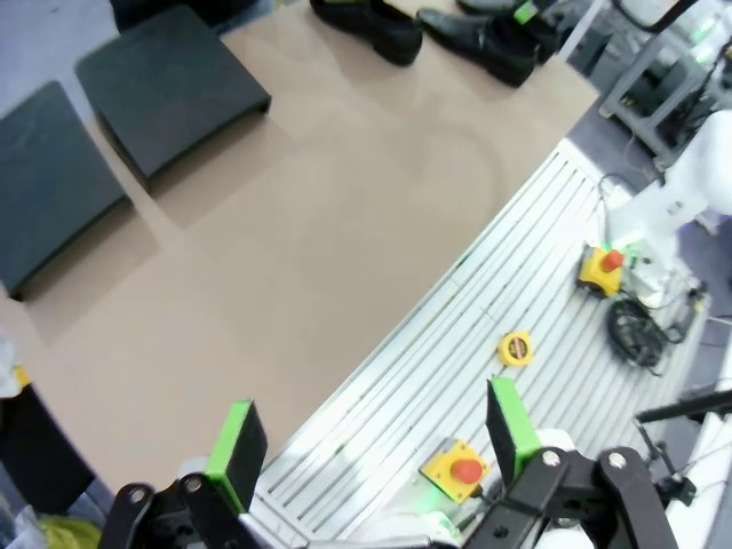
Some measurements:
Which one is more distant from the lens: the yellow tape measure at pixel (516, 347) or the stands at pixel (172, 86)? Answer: The yellow tape measure
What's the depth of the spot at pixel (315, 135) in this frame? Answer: 614 millimetres
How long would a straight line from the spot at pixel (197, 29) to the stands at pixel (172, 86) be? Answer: 119 millimetres
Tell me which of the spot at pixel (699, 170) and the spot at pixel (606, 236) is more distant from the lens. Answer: The spot at pixel (606, 236)
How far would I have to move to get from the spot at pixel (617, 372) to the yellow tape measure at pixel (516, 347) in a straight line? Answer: 261 millimetres
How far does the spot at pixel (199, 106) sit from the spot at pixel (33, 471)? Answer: 981 millimetres
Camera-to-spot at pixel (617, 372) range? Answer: 729 millimetres
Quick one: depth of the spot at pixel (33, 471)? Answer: 726 millimetres
